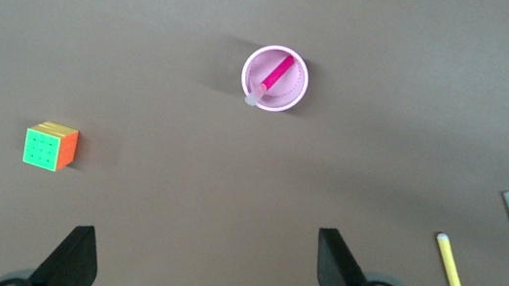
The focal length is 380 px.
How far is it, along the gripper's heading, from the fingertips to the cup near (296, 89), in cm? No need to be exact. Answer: Looks like 41 cm.
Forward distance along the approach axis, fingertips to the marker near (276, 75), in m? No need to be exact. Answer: The marker near (276, 75) is 0.40 m ahead.
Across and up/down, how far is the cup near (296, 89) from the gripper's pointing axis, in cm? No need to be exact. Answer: The in-plane displacement from the gripper axis to the cup near (296, 89) amounts to 11 cm to the right and 6 cm up.
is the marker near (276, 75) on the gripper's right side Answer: Yes
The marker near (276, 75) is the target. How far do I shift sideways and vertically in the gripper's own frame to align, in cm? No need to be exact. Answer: It's 8 cm to the right and 8 cm up.
